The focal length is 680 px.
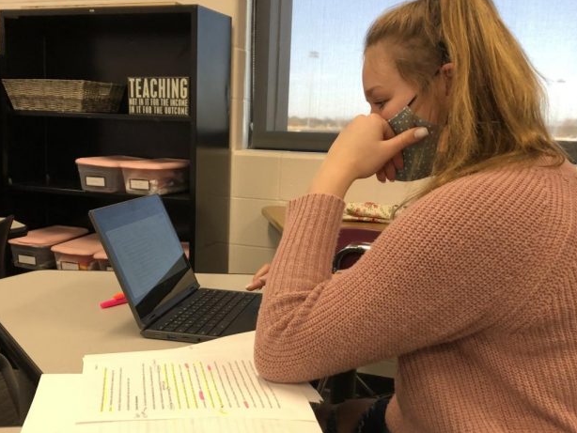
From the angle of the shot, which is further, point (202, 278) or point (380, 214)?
point (380, 214)

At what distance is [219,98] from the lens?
2795mm

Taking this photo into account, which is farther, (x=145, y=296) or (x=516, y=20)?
(x=516, y=20)

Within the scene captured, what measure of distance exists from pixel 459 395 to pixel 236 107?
7.32ft

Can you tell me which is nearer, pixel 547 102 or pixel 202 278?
pixel 547 102

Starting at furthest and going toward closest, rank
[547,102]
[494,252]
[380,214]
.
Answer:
[380,214] > [547,102] > [494,252]

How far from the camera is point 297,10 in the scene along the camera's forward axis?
2.97 m

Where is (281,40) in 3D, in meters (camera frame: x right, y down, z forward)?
(-0.03, -0.77, 3.00)

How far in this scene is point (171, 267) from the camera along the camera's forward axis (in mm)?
1401

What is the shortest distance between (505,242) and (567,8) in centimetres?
215

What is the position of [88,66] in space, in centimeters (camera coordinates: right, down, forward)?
(-91, -68, 309)

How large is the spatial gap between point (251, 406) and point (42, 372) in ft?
1.10

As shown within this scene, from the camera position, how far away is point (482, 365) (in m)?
0.86

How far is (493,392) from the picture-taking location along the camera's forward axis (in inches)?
33.7

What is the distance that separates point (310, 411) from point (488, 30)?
0.57 metres

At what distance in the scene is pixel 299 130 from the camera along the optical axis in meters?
3.03

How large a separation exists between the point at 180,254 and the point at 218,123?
1.41m

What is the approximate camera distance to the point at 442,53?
38.8 inches

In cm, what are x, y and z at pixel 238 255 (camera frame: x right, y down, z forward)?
(-22, 17, 297)

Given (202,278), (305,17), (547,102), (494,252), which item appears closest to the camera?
(494,252)

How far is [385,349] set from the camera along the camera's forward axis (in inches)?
33.6

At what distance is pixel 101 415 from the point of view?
0.82m

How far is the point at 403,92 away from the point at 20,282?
0.93m
